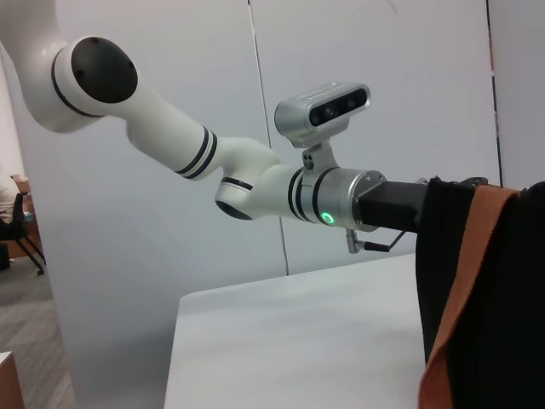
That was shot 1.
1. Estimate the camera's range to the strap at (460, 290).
297 mm
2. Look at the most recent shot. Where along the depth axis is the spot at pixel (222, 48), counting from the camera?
840 mm
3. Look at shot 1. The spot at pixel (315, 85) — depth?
869 mm
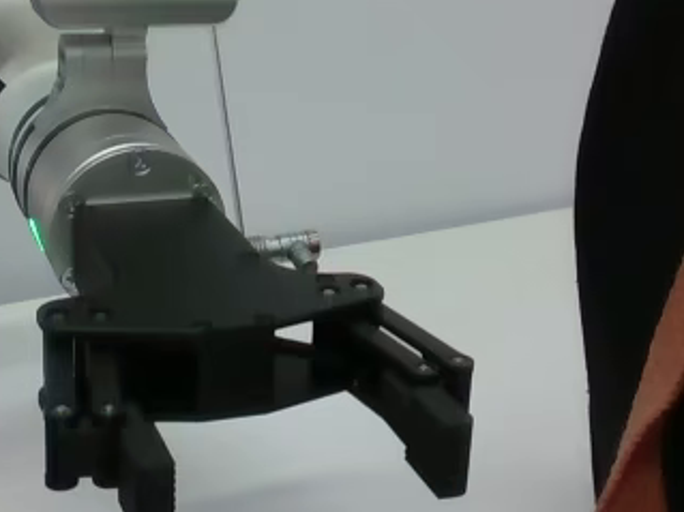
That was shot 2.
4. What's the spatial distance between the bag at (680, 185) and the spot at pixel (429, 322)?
418 mm
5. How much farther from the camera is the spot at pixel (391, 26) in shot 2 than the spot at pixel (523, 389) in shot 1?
577 mm
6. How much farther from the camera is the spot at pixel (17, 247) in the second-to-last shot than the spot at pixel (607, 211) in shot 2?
4760 mm
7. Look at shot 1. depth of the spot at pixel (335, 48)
864 mm
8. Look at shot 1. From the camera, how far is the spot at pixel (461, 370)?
309 mm
